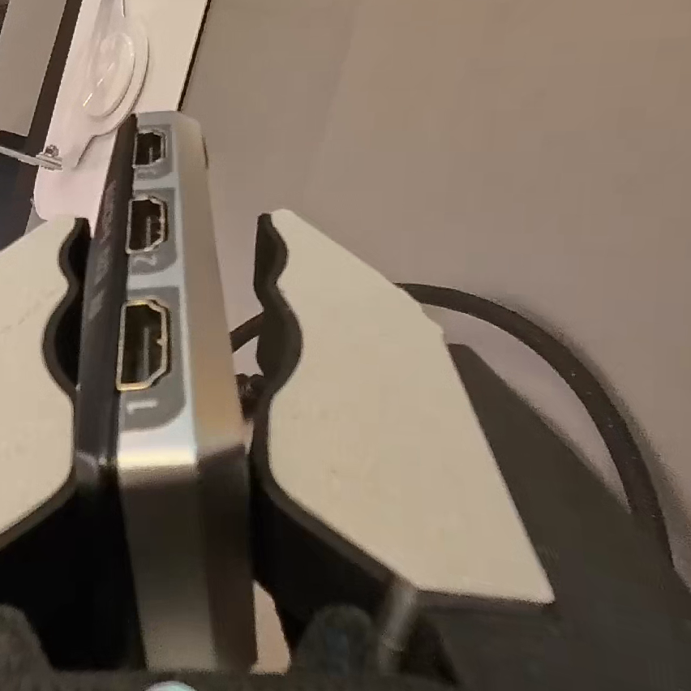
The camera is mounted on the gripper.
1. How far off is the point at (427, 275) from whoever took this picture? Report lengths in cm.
Approximately 28.2 cm
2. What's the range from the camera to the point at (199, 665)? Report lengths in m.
Approximately 0.078 m
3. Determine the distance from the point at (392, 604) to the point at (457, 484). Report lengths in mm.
Approximately 17 mm
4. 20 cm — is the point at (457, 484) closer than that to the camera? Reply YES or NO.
YES
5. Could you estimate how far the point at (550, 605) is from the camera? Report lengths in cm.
Approximately 7.1 cm
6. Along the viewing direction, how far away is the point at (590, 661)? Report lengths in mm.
Approximately 67 mm
